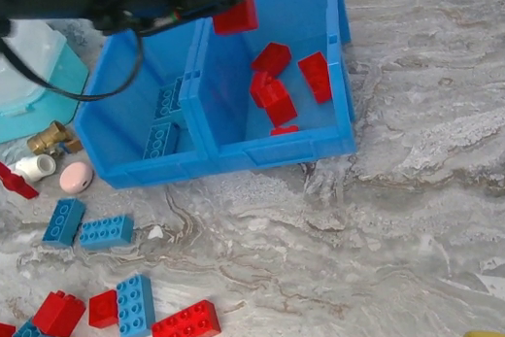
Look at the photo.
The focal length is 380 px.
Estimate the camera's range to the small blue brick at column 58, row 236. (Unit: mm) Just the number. 489
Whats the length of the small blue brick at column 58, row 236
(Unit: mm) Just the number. 67
